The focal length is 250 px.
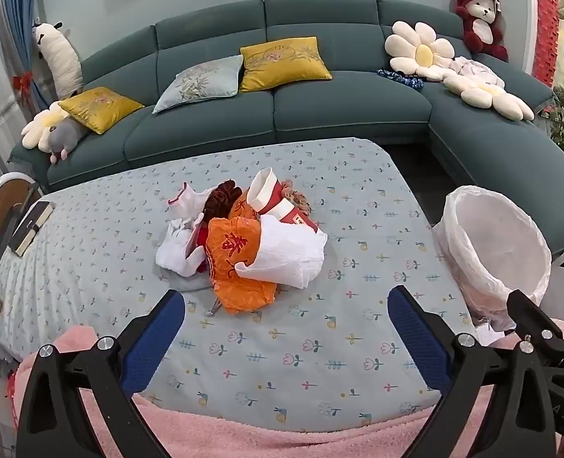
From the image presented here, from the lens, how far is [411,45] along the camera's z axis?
3.373ft

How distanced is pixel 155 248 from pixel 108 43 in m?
1.820

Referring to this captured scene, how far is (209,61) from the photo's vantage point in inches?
45.98

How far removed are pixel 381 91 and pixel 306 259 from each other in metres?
0.950

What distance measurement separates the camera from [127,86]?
1.197 meters

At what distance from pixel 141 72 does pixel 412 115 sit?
1.572 m

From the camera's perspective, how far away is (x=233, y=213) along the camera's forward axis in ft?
1.318

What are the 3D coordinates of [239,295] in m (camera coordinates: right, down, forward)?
(-0.055, 0.087, 0.316)

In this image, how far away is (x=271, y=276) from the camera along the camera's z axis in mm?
307

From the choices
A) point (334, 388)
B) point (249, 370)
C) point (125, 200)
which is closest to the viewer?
point (334, 388)

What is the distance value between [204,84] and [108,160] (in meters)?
0.579

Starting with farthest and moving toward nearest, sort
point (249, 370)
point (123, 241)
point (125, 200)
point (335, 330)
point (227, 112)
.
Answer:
point (227, 112) > point (125, 200) > point (123, 241) > point (335, 330) > point (249, 370)

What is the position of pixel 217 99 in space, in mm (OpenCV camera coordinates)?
(-291, -575, 981)

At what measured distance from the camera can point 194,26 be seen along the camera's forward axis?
1.075 m

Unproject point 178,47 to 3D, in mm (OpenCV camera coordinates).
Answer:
(-649, -1112, 1145)

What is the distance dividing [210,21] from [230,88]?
2.129 ft

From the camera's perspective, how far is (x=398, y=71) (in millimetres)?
1081

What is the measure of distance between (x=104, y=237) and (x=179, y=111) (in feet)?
2.490

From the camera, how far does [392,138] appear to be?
977 millimetres

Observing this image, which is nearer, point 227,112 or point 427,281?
point 427,281

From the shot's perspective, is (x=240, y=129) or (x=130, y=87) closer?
(x=240, y=129)

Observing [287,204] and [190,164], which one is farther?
[190,164]

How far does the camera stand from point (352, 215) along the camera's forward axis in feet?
1.365
